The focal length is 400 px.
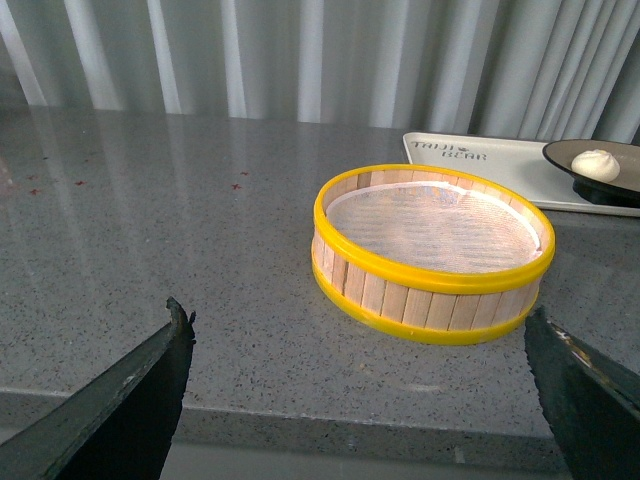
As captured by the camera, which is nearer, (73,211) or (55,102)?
(73,211)

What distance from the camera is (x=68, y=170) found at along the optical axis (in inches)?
22.29

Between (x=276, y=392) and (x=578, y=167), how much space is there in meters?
0.529

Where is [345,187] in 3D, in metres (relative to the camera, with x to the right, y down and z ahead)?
(0.028, -0.064, 0.434)

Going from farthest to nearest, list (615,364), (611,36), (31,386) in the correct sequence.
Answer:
(611,36) → (31,386) → (615,364)

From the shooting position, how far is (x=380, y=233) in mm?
402

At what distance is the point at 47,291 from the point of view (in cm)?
34.7

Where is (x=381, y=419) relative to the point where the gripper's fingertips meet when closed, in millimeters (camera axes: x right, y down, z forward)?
(31, 91, 156)

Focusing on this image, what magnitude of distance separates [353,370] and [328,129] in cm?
59.4

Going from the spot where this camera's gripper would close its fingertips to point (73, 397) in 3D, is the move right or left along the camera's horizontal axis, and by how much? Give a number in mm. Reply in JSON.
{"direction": "left", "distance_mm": 52}

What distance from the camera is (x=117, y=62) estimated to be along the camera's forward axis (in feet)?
2.591

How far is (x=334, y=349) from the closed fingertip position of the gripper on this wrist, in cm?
21.2

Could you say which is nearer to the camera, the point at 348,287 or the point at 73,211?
the point at 348,287

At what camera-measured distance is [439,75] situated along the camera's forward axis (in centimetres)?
77.1

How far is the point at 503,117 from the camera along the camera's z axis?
2.597ft

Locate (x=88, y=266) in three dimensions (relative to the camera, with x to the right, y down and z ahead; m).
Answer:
(-0.221, 0.019, 0.379)

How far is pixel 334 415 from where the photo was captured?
0.259 metres

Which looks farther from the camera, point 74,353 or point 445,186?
point 445,186

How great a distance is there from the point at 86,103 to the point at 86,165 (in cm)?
37.0

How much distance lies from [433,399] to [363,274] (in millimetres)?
101

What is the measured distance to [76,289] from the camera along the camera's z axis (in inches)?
13.81

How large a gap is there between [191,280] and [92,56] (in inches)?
25.74

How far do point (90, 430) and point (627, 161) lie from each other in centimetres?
78.0

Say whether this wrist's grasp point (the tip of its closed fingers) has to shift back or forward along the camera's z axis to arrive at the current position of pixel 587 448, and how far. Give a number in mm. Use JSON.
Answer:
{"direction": "back", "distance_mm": 22}

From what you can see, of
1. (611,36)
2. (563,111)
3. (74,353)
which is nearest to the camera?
(74,353)

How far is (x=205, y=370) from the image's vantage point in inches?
11.19

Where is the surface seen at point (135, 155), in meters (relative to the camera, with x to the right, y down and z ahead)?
(-0.292, -0.144, 0.629)
